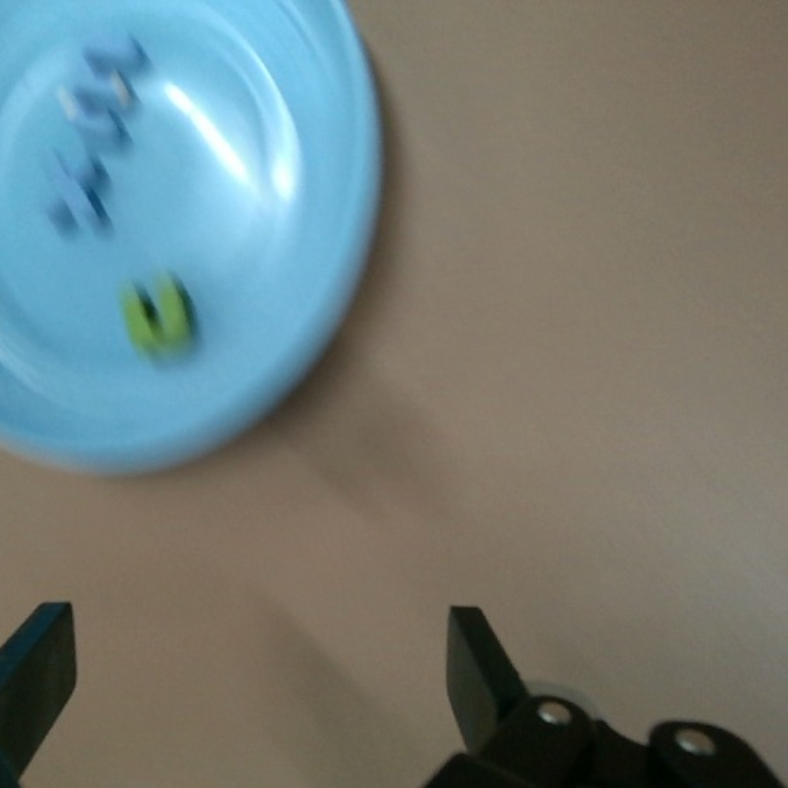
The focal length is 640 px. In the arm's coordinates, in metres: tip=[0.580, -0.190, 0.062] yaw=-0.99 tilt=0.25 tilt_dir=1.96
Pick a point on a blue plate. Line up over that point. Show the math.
Blue plate: at (71, 160)
Where the gripper would land: (317, 567)
Offset right in the image ≈ -0.088 m
Offset up in the image ≈ 0.151 m
Image right, in the arm's axes = (cos(yaw), sin(yaw)) = (cos(-0.99), sin(-0.99)) = (0.549, -0.836)
Image up, in the arm's axes = (-sin(yaw), cos(yaw)) = (0.836, 0.549)
Move = offset right × image right + offset up × image up = -0.088 × (0.549, -0.836) + 0.151 × (0.836, 0.549) = (0.078, 0.156) m
Goal = tip + move = (0.580, -0.190) + (0.078, 0.156) = (0.658, -0.034) m
Length of the move = √(0.078² + 0.156²) = 0.174 m
Lined up already (within 0.02 m)? 0.174 ≥ 0.02, so no
